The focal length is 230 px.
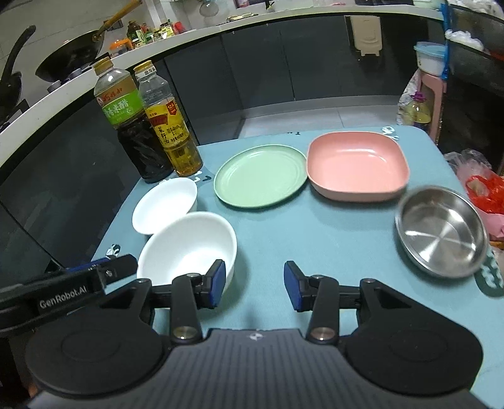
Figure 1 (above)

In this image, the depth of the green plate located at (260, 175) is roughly 36 cm.
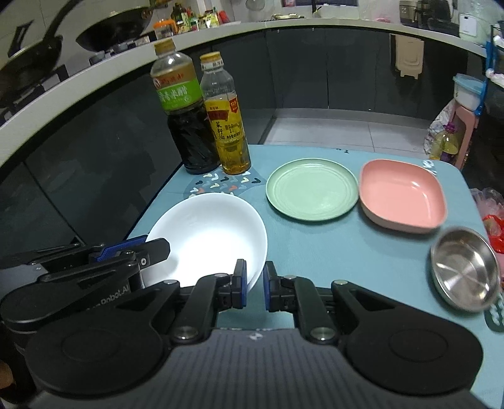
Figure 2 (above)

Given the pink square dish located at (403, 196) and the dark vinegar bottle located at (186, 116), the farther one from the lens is the dark vinegar bottle.
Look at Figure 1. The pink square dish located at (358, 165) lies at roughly 32 cm from the camera.
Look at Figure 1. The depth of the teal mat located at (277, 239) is 27 cm.
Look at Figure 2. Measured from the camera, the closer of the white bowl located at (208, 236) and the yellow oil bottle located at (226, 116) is the white bowl.
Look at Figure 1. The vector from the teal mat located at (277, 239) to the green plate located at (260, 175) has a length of 12 cm.
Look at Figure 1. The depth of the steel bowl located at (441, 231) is 21 cm.
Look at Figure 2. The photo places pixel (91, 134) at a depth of 37 cm.
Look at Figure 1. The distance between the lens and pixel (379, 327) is 5 cm.
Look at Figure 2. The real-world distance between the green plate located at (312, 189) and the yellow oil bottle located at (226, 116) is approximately 18 cm.
